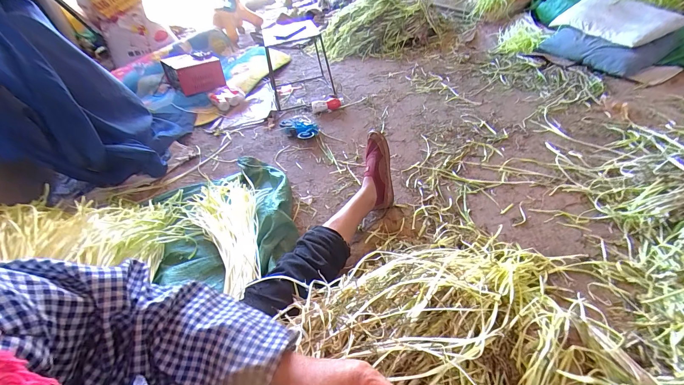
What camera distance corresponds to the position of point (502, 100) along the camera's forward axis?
1.38m

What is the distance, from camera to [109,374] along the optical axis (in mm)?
273

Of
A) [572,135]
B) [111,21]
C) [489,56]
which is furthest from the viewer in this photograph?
[111,21]

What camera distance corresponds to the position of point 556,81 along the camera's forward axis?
4.834 ft

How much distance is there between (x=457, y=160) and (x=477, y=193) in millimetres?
173

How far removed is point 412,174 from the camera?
1.02m

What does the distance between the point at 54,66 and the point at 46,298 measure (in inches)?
42.99

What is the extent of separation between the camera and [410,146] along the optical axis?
1.16 m

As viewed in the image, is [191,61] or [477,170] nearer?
[477,170]

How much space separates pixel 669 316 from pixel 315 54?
213.4cm

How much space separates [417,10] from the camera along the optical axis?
221.5 cm

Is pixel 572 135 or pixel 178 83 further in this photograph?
pixel 178 83

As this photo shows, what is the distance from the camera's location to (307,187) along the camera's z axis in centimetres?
103.6

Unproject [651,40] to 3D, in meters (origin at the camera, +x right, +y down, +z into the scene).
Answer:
(1.545, -0.759, 1.482)

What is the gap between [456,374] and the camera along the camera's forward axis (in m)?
0.45

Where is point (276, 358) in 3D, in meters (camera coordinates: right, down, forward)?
(-0.061, 0.156, 0.279)

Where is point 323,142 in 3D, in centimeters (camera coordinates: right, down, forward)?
(-7.8, -20.8, 122.8)

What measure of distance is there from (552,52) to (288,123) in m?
1.57

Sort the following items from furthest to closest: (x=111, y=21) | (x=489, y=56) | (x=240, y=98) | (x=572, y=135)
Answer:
(x=111, y=21)
(x=489, y=56)
(x=240, y=98)
(x=572, y=135)

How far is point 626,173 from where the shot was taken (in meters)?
0.91

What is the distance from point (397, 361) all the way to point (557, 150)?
39.37 inches

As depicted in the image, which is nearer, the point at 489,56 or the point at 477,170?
the point at 477,170

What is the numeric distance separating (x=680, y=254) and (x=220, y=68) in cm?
192.6
